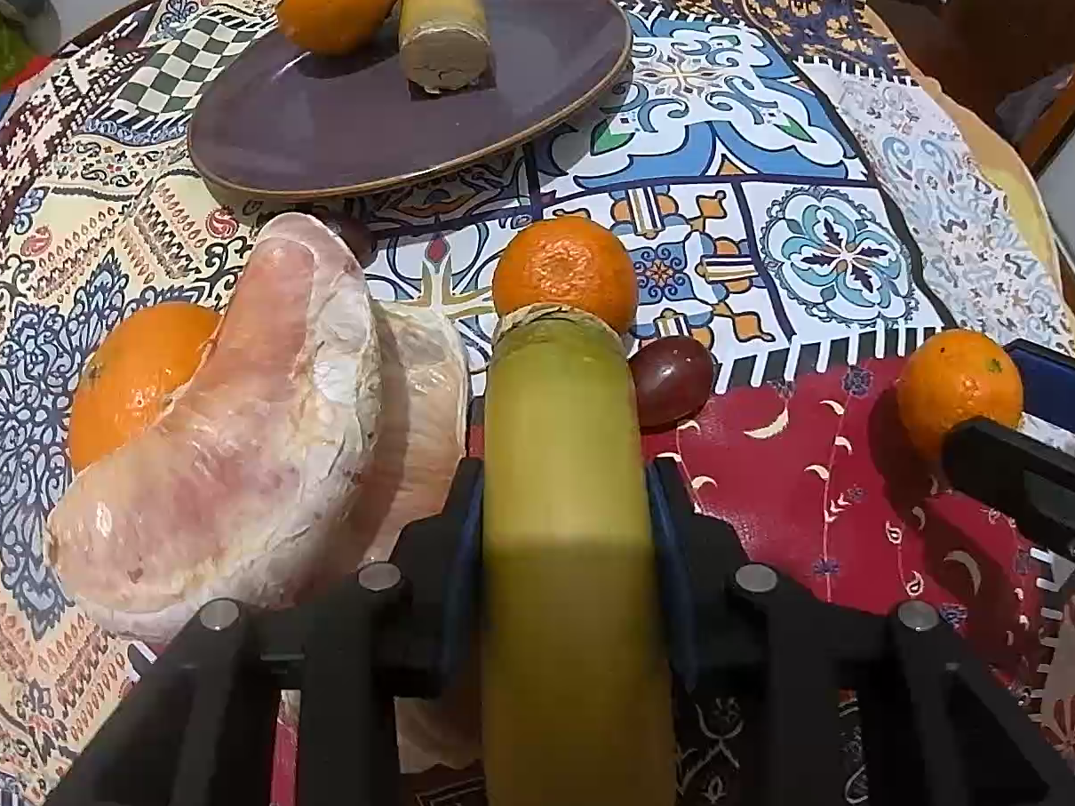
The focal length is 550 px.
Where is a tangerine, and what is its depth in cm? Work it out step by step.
Pixel: (566, 271)
Opposite edges: (498, 260), (636, 280)
Size in the image = √((636 − 498)² + (280 − 260)²) = 139 px
Actual size ≈ 3.4 cm
Depth = focal length × actual size ÷ size in the image = 550 × 3.4 ÷ 139 = 13.5 cm
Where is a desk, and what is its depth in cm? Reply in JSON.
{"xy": [837, 209], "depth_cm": 17.7}
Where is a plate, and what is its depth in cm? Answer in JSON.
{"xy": [406, 94], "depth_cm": 20.3}
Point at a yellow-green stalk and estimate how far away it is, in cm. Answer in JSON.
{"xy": [570, 546], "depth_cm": 8.7}
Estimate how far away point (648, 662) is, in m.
0.078
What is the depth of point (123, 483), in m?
0.069
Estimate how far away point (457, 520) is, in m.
0.093
